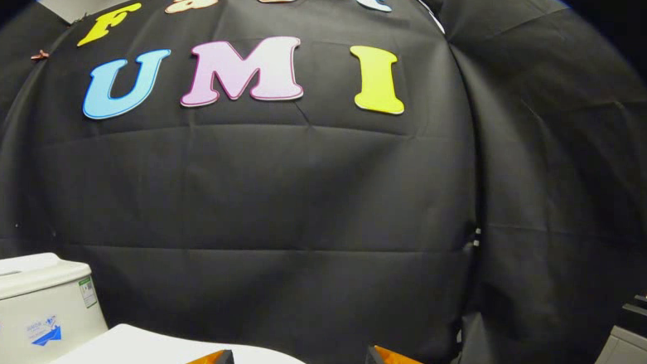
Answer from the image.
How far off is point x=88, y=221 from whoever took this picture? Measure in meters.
About 0.570 meters from the camera.
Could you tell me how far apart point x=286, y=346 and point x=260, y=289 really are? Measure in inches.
~8.2 inches
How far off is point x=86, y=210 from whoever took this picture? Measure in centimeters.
That's 57.6 centimeters.
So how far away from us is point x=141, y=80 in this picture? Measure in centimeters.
68.9 centimeters.
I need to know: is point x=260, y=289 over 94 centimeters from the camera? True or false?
False.
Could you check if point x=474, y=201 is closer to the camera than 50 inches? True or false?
True.
